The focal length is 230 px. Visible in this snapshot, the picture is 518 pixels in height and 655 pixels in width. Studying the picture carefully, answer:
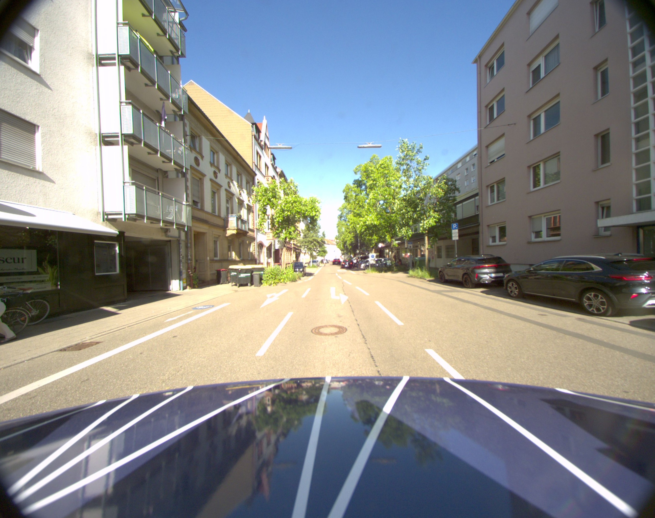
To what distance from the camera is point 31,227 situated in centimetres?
523

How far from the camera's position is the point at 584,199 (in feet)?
32.4

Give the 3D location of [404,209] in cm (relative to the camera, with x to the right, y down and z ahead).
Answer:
(598, -411, 1804)

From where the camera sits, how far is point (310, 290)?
1246 cm

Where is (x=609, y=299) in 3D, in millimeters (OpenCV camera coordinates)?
(6546, 877, 5361)

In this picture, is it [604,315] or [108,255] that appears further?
[108,255]

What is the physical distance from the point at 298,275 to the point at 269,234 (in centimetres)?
1251

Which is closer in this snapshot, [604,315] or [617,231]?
[604,315]

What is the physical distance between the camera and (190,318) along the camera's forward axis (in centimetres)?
734

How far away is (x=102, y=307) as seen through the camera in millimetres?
8230

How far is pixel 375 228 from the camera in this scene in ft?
77.5

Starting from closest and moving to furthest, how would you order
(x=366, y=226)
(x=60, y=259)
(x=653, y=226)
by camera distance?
(x=60, y=259), (x=653, y=226), (x=366, y=226)

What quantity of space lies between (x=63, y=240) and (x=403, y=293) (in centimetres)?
1259

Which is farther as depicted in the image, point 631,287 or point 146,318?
point 146,318

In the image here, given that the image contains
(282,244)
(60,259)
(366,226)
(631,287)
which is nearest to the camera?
(631,287)

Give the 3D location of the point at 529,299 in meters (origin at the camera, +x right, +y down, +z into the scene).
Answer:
(7.48, 1.40, 8.57)

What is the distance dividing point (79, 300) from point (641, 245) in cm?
1938

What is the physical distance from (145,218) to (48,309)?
12.5 feet

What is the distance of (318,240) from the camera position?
41071 millimetres

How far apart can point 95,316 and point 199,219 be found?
8.15m

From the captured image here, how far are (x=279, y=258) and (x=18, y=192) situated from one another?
30.8m

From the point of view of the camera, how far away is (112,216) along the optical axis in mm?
8153

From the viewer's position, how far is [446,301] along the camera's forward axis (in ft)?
28.1
